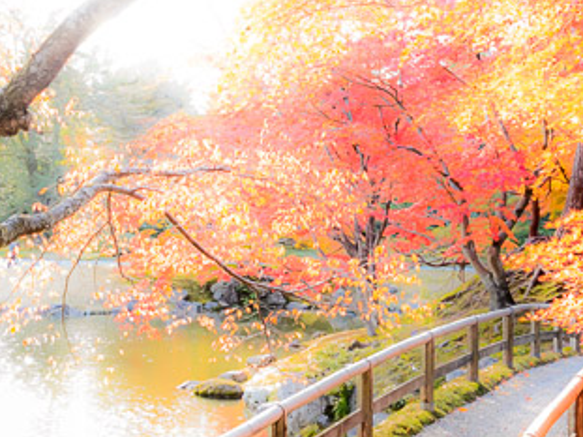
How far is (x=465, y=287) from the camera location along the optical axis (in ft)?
54.5

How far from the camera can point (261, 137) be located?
11.6 meters

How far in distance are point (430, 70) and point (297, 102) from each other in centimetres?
216

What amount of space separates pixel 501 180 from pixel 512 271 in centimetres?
422

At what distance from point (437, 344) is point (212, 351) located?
21.7 ft

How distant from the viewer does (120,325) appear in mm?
20271

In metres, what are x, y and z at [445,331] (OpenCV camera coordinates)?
(1.68, 1.23, 7.84)

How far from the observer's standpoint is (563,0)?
23.7 feet

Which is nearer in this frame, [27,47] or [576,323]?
[576,323]

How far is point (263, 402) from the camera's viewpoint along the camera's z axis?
1041 centimetres

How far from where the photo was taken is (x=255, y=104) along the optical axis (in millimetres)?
12336

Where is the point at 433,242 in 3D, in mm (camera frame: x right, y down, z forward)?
(2667, 456, 13454)

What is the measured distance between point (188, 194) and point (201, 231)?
2337 mm

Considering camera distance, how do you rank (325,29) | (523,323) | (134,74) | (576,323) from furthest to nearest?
(134,74) → (523,323) → (576,323) → (325,29)

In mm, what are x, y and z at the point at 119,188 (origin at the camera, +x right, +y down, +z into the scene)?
(-1211, -208, 5276)

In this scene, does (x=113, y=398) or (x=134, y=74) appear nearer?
(x=113, y=398)

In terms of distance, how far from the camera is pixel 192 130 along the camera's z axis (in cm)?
1352

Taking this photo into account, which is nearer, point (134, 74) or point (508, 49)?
point (508, 49)

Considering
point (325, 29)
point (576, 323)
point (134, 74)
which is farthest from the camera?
point (134, 74)

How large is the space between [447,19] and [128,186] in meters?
3.44

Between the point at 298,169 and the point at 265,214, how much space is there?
2.03 metres

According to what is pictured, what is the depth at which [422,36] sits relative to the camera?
6.57m

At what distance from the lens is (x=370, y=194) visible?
12.1 m
